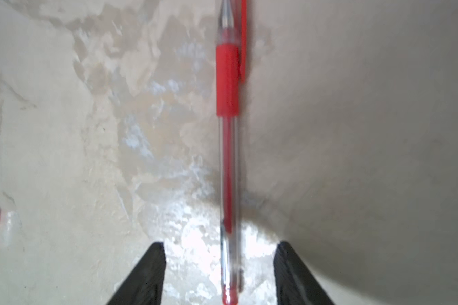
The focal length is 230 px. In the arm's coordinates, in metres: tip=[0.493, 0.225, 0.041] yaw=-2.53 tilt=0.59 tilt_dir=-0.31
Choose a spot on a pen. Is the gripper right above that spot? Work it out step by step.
Pen: pixel (228, 138)
Spot straight below the gripper: (235, 239)
Gap right in the image ≈ -0.003 m
Gap up in the image ≈ 0.046 m
Image right, in the arm's axes = (cos(yaw), sin(yaw)) = (cos(-2.53), sin(-2.53)) = (-0.819, -0.574)
Image up, in the arm's axes = (-sin(yaw), cos(yaw)) = (0.574, -0.819)
Move = gap right * image right + gap up * image up = -0.003 * (-0.819, -0.574) + 0.046 * (0.574, -0.819) = (0.029, -0.036) m
New position = tip + move = (0.493, 0.225) + (0.029, -0.036) = (0.522, 0.189) m
Distance to move = sqrt(0.029^2 + (-0.036)^2) = 0.046 m
Lined up (within 0.02 m)? 0.046 >= 0.02, so no
